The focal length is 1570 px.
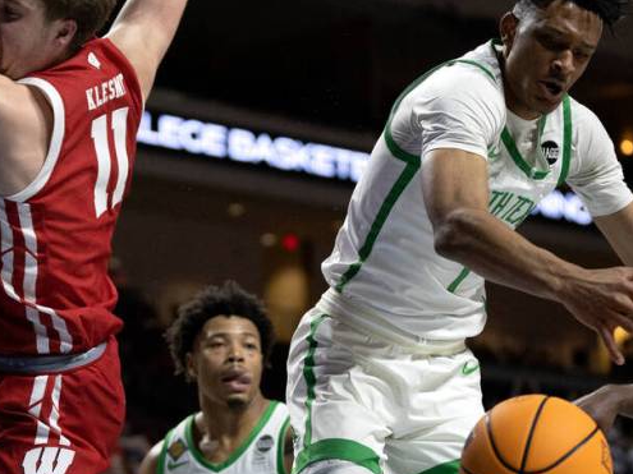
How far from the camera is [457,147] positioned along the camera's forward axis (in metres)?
4.09

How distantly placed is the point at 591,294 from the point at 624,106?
22682 mm

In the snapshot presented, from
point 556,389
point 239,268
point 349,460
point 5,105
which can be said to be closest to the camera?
point 5,105

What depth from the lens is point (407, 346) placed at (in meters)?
4.61

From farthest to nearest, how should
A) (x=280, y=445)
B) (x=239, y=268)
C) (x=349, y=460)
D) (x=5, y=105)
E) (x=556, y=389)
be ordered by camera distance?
(x=239, y=268) > (x=556, y=389) > (x=280, y=445) > (x=349, y=460) > (x=5, y=105)

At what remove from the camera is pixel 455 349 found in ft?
15.5

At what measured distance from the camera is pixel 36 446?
367 centimetres

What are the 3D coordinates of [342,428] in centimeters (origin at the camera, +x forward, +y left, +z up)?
(444, -7, -54)

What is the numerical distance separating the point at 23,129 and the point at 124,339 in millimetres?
15725

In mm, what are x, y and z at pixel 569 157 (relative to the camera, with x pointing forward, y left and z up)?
(4719, -752, 235)

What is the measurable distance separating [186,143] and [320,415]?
15020 millimetres

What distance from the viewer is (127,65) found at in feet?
13.2

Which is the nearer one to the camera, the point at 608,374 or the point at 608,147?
the point at 608,147

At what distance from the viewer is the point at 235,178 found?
66.8 ft

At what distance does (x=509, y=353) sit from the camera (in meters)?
21.8

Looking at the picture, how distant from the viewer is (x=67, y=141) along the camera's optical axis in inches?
147

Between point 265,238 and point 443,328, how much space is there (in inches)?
763

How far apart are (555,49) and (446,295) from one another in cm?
78

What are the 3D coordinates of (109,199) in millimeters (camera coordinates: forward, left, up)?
(3922, 520, 93)

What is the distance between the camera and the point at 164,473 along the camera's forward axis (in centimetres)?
593

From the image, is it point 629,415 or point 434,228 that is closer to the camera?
point 434,228

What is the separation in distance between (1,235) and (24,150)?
225 millimetres

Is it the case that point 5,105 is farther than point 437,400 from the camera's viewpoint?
No
